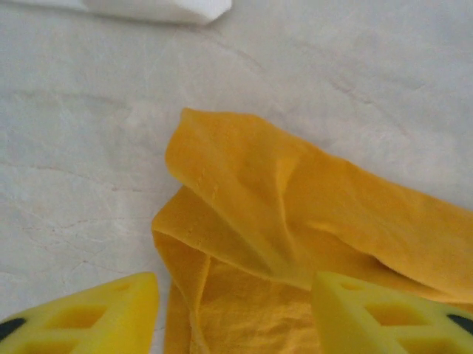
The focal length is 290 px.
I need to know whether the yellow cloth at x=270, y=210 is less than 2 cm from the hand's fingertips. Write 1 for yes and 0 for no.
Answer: 0
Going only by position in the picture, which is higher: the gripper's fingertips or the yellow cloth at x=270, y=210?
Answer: the yellow cloth at x=270, y=210
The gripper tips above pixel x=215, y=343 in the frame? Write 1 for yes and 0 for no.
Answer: 1
